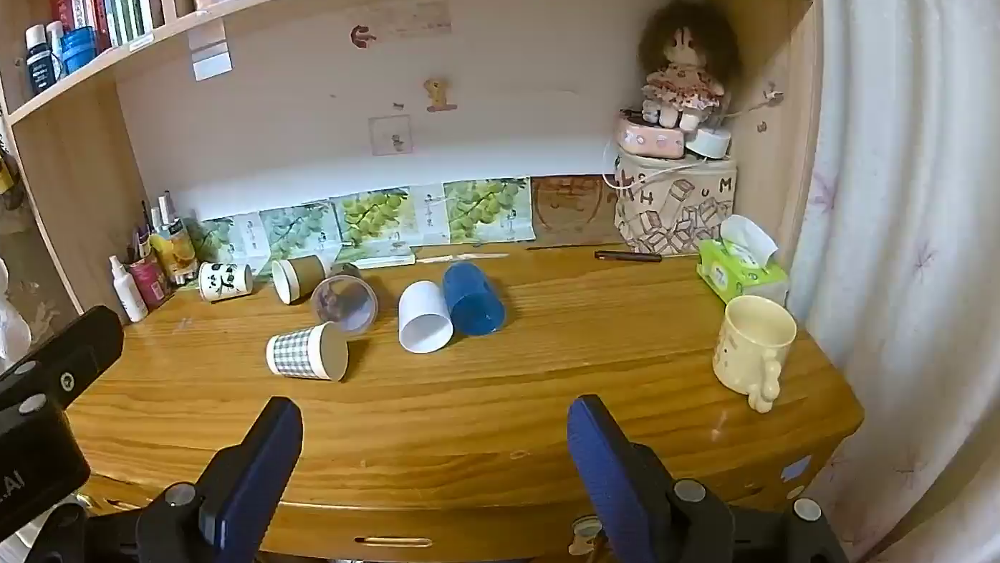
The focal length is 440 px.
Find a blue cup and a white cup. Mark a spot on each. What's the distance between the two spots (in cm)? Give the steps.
Blue cup: at (475, 308), depth: about 54.9 cm
White cup: at (423, 317), depth: about 52.9 cm
Difference in the image plane: about 6.4 cm
Depth difference = 54.9 - 52.9 = 2.0 cm
Total distance = sqrt(difference in the image plane^2 + depth difference^2) = sqrt(6.4^2 + 2.0^2) = 6.7 cm
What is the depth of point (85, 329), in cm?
10.0
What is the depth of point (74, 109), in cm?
55.6
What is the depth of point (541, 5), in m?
0.597
